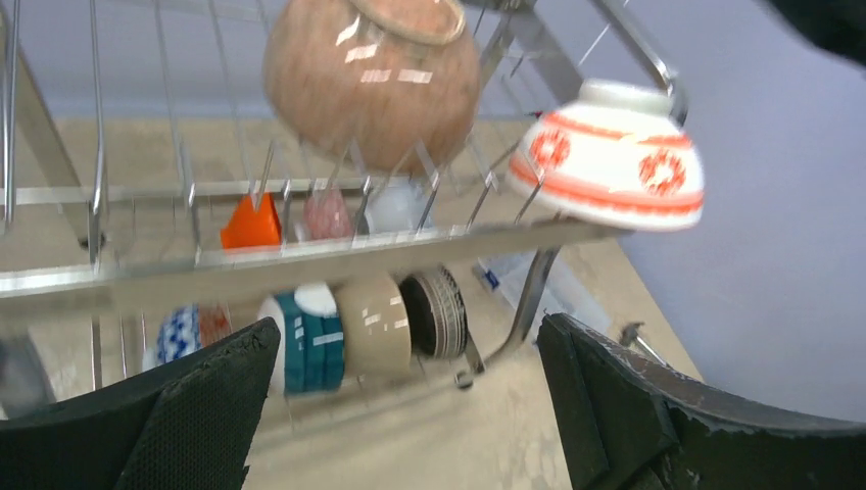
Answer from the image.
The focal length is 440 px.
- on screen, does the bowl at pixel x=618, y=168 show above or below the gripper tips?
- above
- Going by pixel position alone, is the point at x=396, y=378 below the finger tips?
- yes
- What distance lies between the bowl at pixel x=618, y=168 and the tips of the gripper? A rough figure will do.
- 5 in
